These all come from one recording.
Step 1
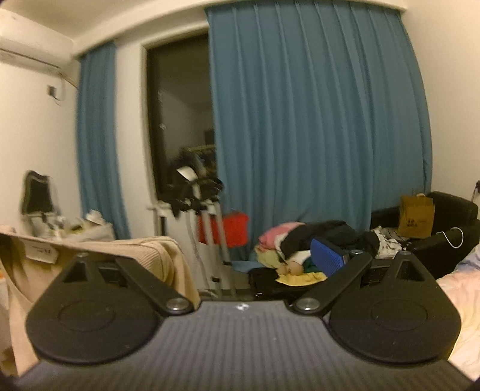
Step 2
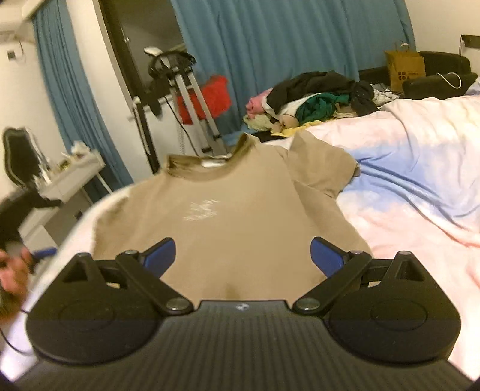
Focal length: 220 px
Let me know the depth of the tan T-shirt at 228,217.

Maybe 1.2 feet.

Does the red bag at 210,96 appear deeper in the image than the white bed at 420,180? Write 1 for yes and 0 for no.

1

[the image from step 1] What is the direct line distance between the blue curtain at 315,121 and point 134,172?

About 5.0 feet apart.

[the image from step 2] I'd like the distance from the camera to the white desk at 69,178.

Close to 3.8 feet.

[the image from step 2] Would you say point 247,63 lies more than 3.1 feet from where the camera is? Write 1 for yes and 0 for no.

1

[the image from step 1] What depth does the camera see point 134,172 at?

I'd say 5.8 feet.

